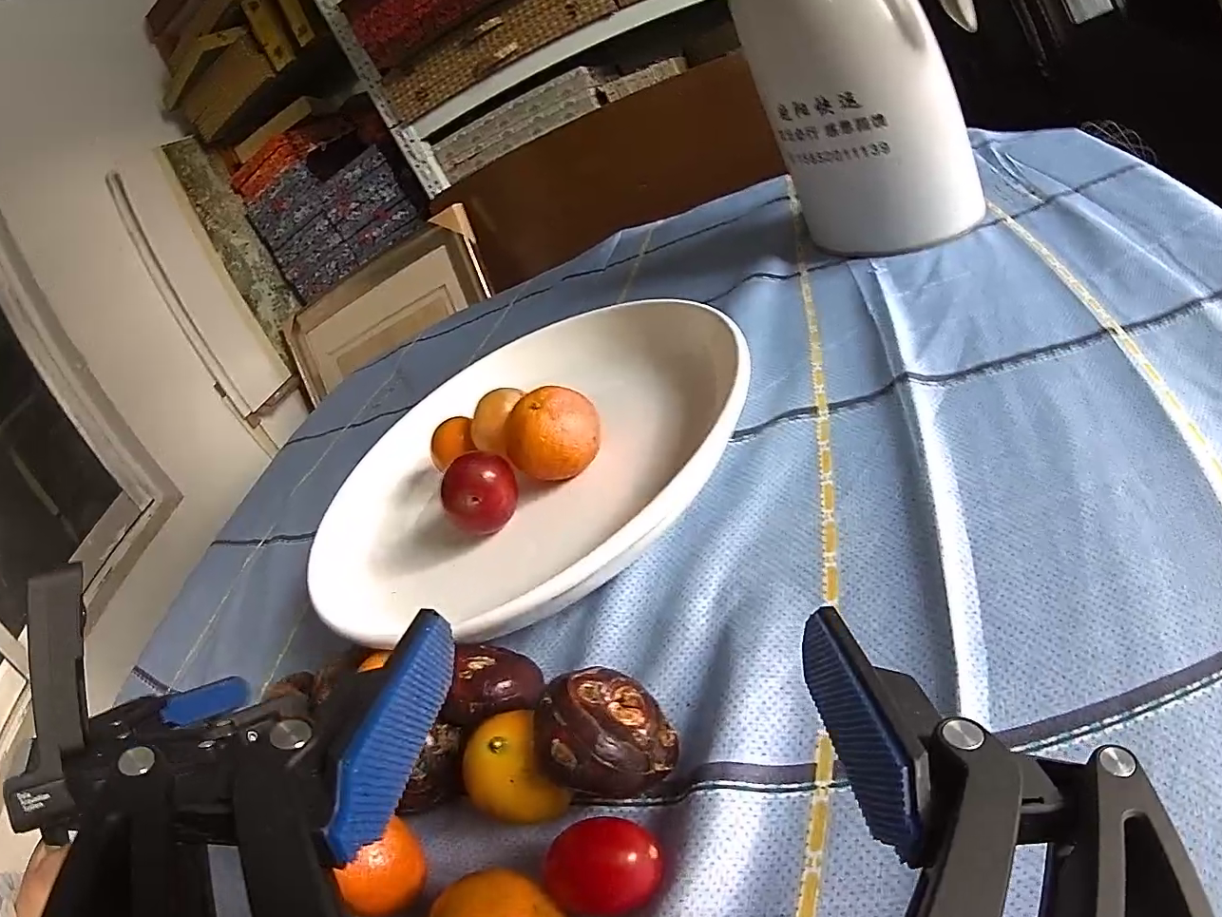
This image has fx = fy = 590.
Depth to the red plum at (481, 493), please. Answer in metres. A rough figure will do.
roughly 0.26 metres
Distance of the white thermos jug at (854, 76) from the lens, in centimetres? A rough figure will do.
roughly 28 centimetres
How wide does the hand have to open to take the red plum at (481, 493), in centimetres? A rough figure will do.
roughly 4 centimetres
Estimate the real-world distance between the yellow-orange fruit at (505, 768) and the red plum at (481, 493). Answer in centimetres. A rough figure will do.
roughly 14 centimetres
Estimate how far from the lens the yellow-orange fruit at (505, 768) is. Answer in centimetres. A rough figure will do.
roughly 15 centimetres
